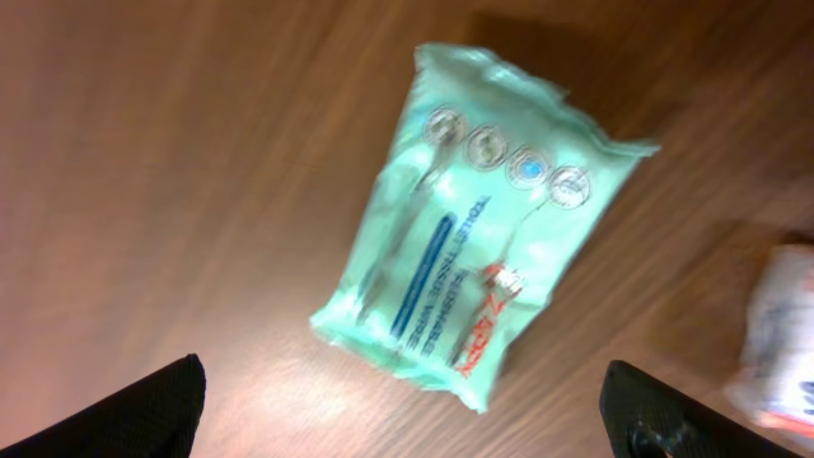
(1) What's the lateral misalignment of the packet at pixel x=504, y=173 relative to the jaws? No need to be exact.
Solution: In the left-right direction, the packet at pixel x=504, y=173 is displaced from the claw by 3 cm to the right.
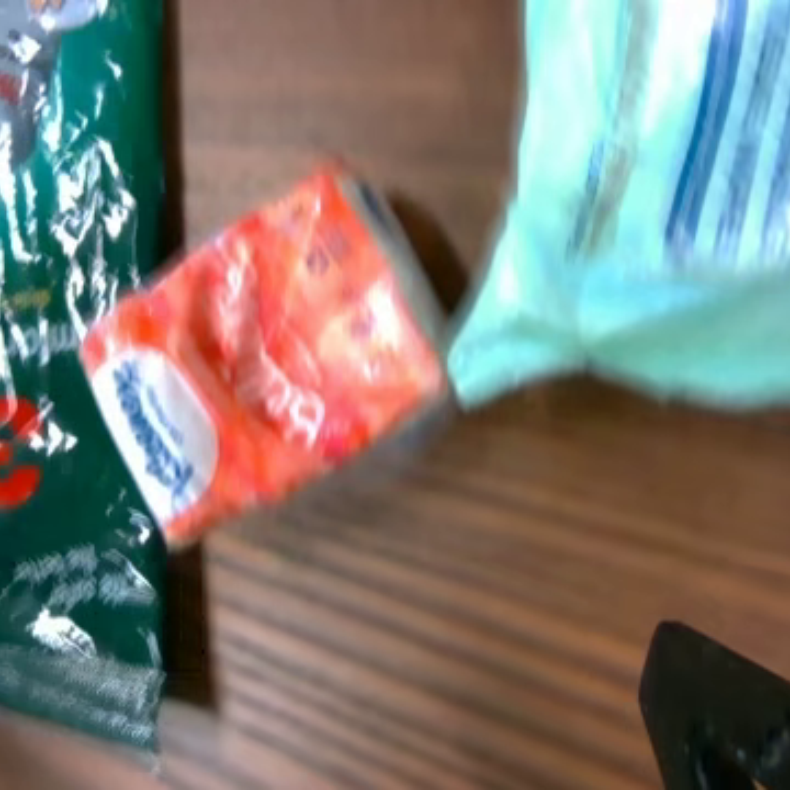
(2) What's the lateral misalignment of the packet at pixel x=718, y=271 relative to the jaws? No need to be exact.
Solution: In the left-right direction, the packet at pixel x=718, y=271 is displaced from the claw by 6 cm to the right.
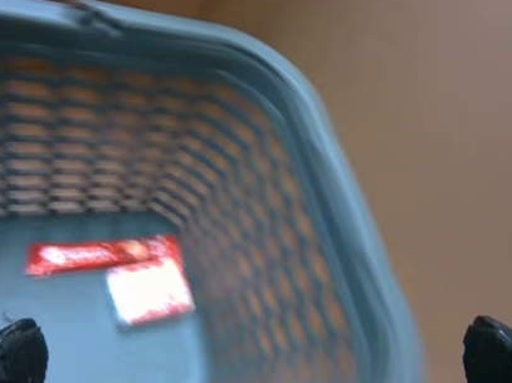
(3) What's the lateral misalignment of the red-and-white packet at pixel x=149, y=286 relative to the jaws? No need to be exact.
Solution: In the left-right direction, the red-and-white packet at pixel x=149, y=286 is displaced from the claw by 12 cm to the left.
